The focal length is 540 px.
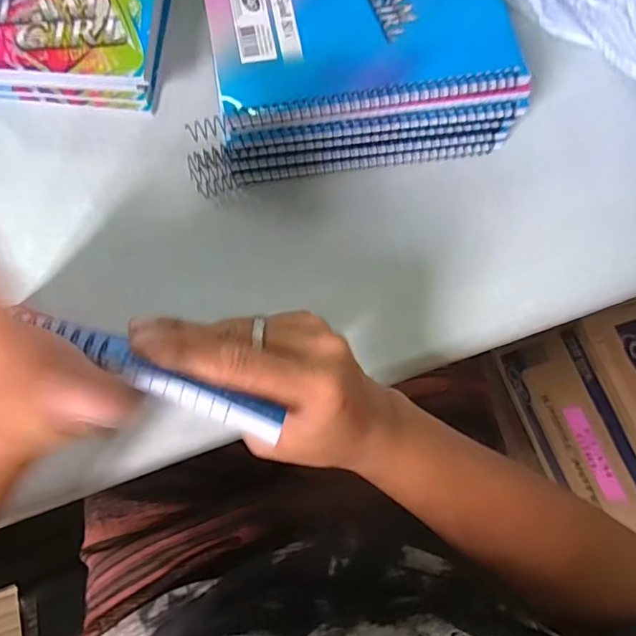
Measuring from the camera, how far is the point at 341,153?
1.209 feet

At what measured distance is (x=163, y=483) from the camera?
44.1cm

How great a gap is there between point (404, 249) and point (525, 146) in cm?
12.4

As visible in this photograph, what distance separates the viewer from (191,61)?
40.4 cm

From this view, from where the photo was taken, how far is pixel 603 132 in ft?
1.333

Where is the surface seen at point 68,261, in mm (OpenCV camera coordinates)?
(-172, -39, 353)

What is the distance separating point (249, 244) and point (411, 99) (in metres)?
0.144

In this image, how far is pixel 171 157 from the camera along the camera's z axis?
375 mm

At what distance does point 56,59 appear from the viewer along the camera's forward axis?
1.098 feet

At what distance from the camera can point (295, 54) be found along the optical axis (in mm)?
342

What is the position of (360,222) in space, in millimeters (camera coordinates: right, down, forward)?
(29, -68, 381)

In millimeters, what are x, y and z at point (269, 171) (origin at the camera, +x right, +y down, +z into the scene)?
(-35, -102, 368)

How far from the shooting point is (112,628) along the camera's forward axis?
0.386 metres

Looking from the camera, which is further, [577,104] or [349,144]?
[577,104]

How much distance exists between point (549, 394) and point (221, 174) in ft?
2.320

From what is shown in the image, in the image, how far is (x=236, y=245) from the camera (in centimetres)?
38.0

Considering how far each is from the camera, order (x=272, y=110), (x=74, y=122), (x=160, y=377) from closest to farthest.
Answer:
(x=160, y=377) < (x=272, y=110) < (x=74, y=122)

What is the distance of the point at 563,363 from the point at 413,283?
1.775 ft

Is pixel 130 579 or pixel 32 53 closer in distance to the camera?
pixel 32 53

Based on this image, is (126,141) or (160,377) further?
(126,141)

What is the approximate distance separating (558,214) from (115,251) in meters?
0.312

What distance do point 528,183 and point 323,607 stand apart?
317 mm

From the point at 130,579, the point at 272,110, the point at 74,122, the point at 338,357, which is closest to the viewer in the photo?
the point at 338,357
